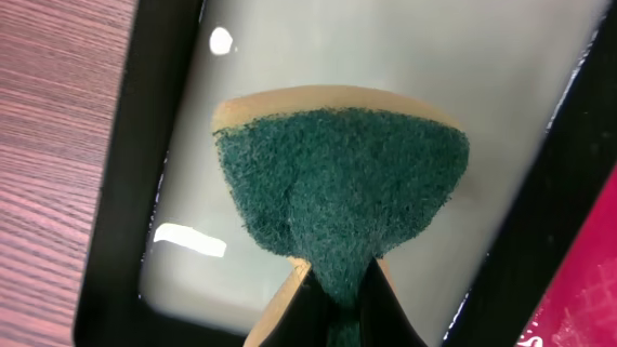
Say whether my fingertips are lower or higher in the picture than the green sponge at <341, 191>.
lower

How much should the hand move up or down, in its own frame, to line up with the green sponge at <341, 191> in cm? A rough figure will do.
up: 3 cm

